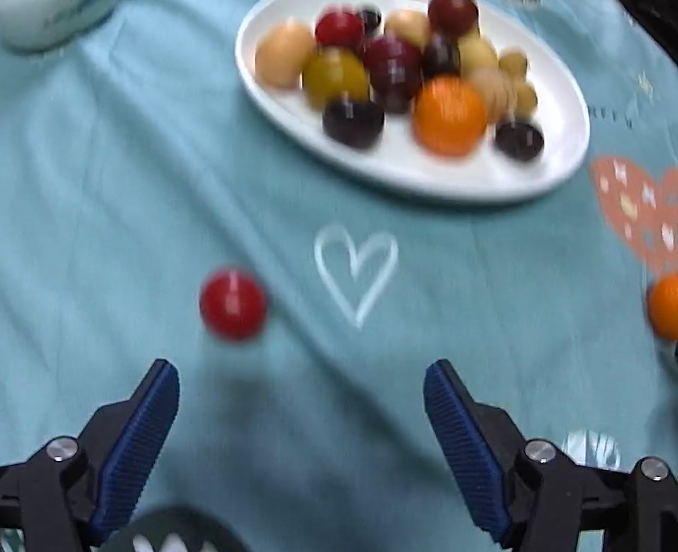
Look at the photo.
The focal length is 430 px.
1. Could you work out the distance between the white plate at [439, 184] and the small red fruit at [232, 304]?
A. 6.8 cm
B. 11.3 cm
C. 2.5 cm
D. 4.1 cm
B
2. How far is pixel [238, 495] from me, looking through this camera?
A. 10.2 cm
B. 16.0 cm
B
3. What is the distance between the camera and the small red fruit at [232, 304]?
A. 5.2 cm
B. 17.5 cm
C. 7.8 cm
D. 11.7 cm
B
4. please estimate depth for pixel [619, 233]
A. 13.3 cm
B. 25.0 cm
B
5. Is pixel [512, 448] nearer the camera than pixel [309, 311], or is it the reverse?
A. pixel [512, 448]
B. pixel [309, 311]
A
6. Find the depth of the white plate at [439, 184].
A. 53.0 cm
B. 32.8 cm
C. 20.3 cm
C
